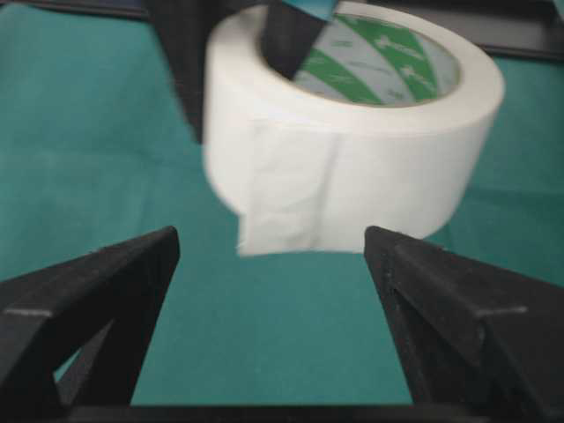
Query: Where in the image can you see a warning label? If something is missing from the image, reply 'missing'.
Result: missing
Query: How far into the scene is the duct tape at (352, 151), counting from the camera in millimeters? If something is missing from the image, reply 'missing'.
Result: 211 mm
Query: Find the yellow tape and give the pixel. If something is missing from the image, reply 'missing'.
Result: missing
